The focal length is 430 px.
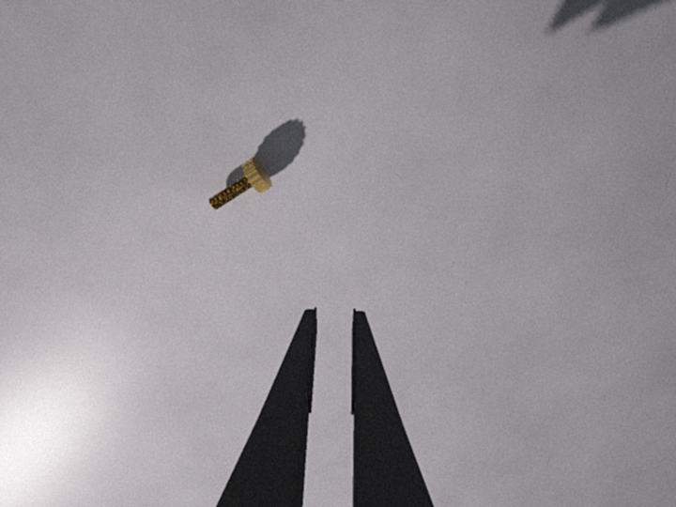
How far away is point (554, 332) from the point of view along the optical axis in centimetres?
22.4

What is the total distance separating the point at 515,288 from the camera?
21.4 centimetres

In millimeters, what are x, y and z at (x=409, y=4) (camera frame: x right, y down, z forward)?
(28, -95, 167)

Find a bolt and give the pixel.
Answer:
(251, 179)

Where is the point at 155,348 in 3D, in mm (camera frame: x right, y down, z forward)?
(-94, 49, 223)

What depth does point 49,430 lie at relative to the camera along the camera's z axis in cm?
24.2

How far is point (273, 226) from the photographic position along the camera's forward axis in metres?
0.199

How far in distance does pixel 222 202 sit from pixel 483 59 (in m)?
0.122

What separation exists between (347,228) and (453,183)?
5.1 cm

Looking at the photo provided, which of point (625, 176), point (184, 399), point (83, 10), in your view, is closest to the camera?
point (83, 10)

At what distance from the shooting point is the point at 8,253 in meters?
0.202

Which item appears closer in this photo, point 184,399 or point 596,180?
point 596,180

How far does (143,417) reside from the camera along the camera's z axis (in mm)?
240

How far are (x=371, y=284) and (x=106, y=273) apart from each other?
0.126 metres

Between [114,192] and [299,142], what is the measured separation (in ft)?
0.279

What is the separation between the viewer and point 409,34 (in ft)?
0.559

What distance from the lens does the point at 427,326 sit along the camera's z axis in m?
0.221

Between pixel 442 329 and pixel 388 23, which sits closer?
pixel 388 23
